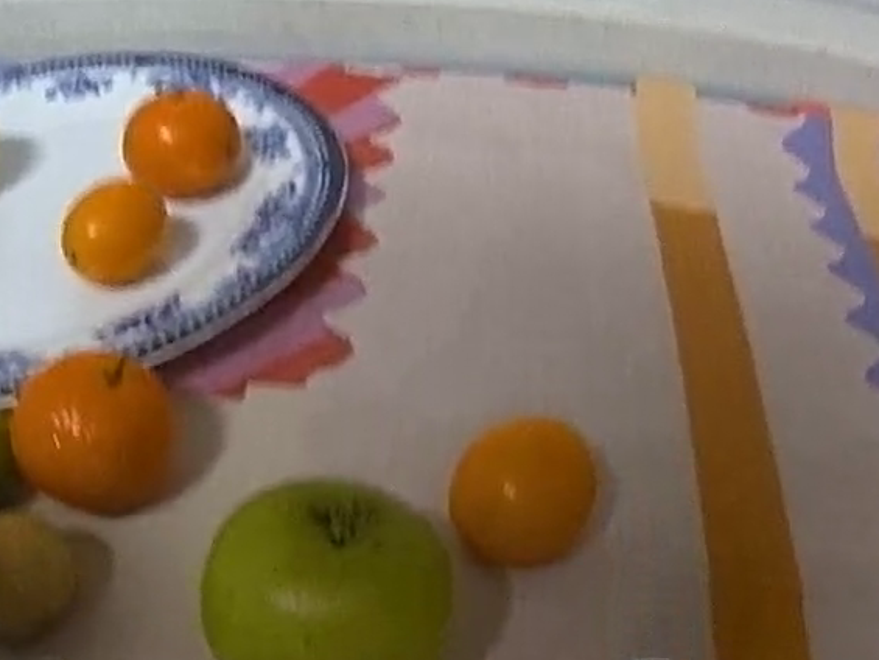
Q: If you cut out the orange at pixel [520, 500] and the large green apple at pixel [330, 584] and pasted them in a row reversing their left-to-right order, which would be leftmost, the orange at pixel [520, 500] or the large green apple at pixel [330, 584]?
1. the large green apple 2. the orange
A: 2
Q: One person says the large green apple at pixel [330, 584] is left of the orange at pixel [520, 500] in the camera view; another says right. Which word did the correct person use: right or left?
1. right 2. left
A: 2
